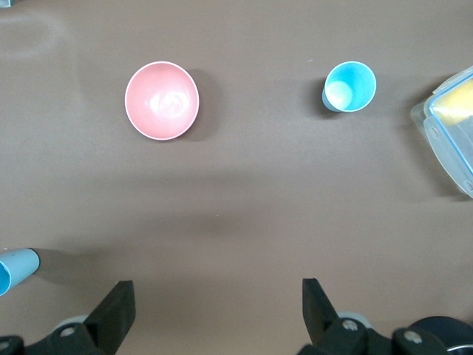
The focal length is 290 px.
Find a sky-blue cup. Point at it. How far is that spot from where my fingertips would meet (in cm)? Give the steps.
Where the fingertips would meet: at (219, 282), depth: about 16.4 cm
Sky-blue cup: at (350, 83), depth: about 49.8 cm
Ahead = object depth - fingertip depth = 49.8 - 16.4 = 33.4 cm
Right of the fingertips: about 20.7 cm
Down from the fingertips: about -22.7 cm
Distance = sqrt(ahead^2 + right^2 + down^2) = sqrt(33.4^2 + 20.7^2 + (-22.7)^2) = 45.4 cm
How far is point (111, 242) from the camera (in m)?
0.595
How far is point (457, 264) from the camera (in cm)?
52.6
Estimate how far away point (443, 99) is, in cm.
43.3
